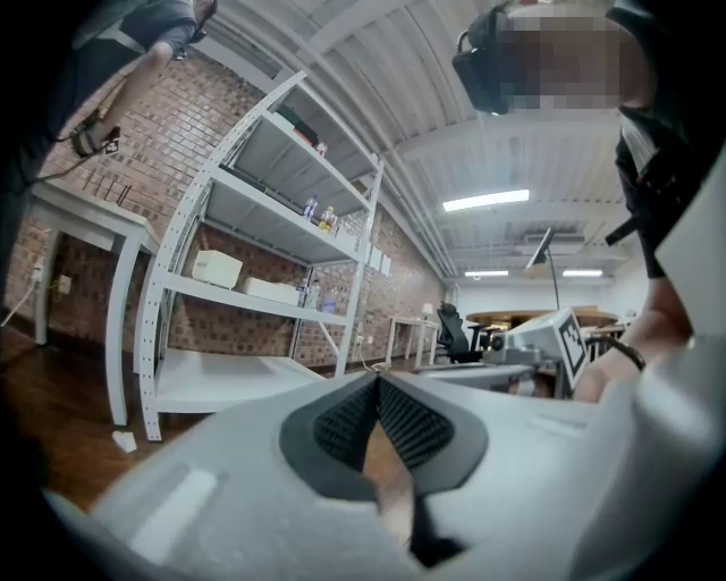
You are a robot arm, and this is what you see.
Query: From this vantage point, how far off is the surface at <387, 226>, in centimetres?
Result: approximately 250.0 cm
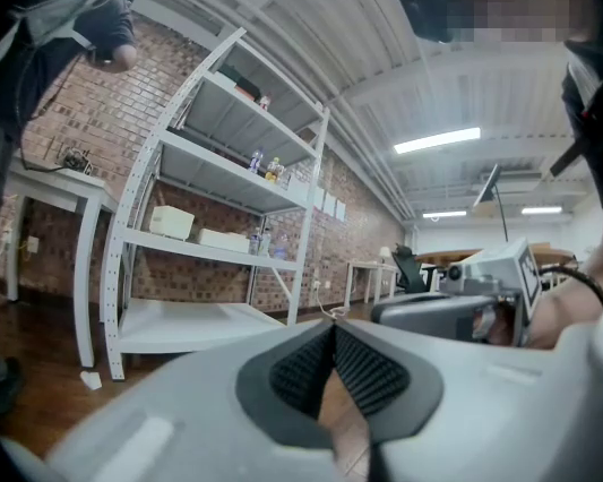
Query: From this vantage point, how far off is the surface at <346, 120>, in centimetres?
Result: approximately 206.1 cm
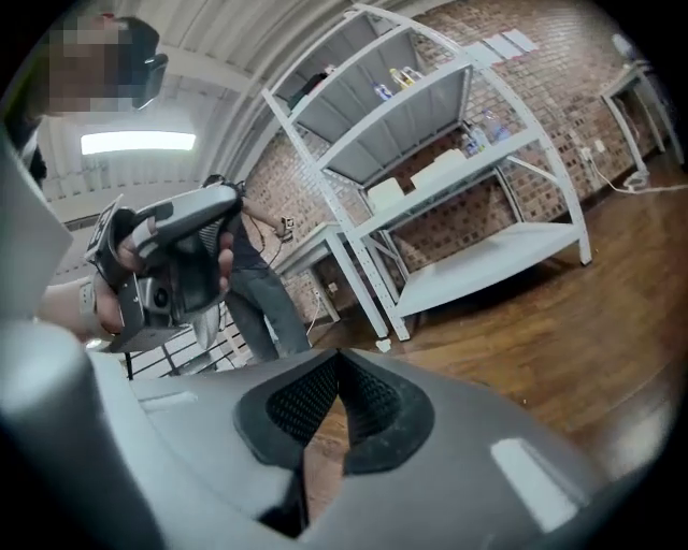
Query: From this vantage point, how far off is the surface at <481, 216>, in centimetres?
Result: approximately 86.6 cm
